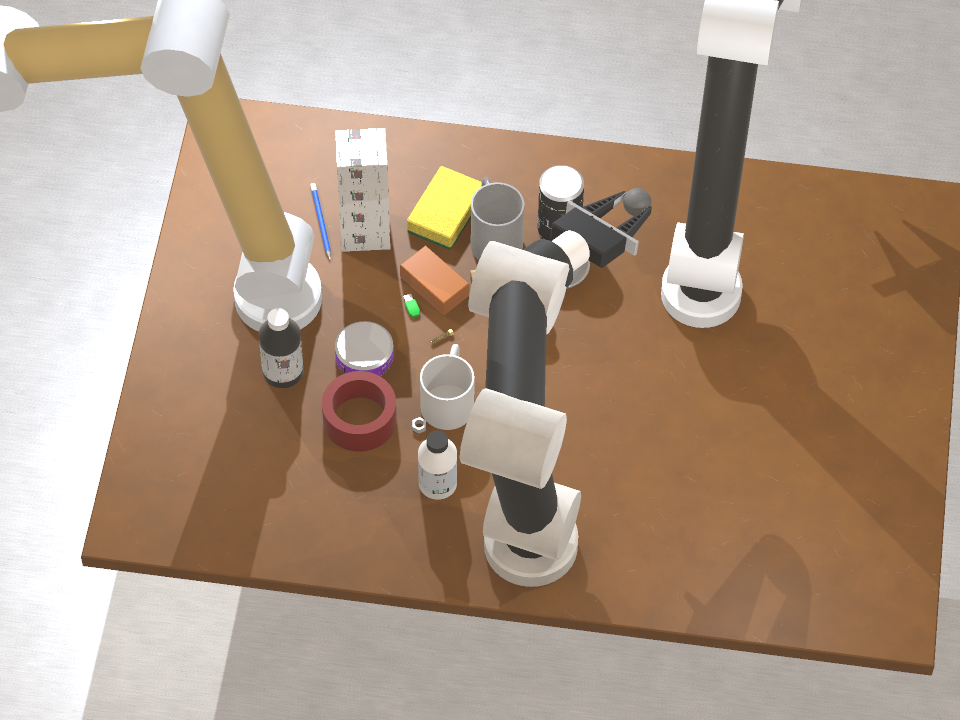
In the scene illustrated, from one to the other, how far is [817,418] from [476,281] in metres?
0.626

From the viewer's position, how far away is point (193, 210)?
4567mm

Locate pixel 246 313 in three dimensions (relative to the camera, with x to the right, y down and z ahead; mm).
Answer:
(-341, -68, 4429)

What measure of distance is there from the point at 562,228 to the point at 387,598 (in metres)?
0.570

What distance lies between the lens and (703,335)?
4.450 m

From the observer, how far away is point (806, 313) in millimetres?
4472

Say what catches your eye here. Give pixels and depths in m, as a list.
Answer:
- mug (447, 390): 4.392 m

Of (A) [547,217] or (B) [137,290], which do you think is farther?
(B) [137,290]

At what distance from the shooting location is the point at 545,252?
4.076 metres

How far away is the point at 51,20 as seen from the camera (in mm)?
5565

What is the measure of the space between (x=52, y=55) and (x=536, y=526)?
90.5 centimetres

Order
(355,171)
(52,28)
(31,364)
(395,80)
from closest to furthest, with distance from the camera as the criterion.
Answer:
1. (52,28)
2. (355,171)
3. (31,364)
4. (395,80)

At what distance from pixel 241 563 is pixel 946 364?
1069 millimetres

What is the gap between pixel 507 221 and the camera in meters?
4.542

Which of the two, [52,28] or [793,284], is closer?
[52,28]

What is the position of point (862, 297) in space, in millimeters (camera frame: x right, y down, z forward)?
(567, -93, 4488)

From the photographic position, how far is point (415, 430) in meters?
4.355

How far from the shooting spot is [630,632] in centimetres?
420.2
